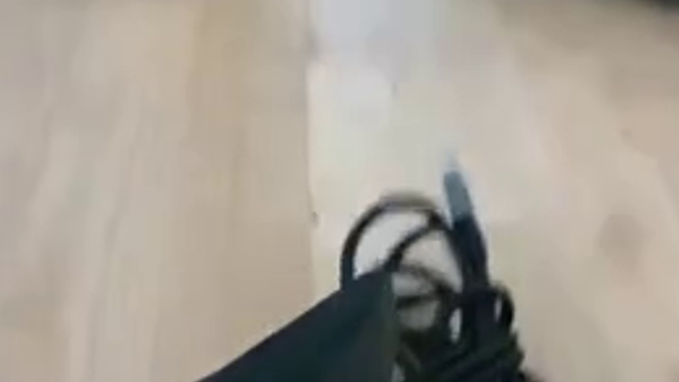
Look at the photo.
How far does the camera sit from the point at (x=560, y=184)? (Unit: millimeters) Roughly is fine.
312 mm
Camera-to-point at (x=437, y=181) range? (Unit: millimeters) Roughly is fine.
312 mm
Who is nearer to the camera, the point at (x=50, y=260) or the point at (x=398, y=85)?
the point at (x=50, y=260)
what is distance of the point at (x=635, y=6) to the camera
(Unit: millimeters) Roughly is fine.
408 mm
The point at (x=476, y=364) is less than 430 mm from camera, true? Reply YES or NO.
YES
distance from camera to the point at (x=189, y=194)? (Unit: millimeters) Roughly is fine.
306 mm
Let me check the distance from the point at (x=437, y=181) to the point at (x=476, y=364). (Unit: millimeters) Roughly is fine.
113 mm
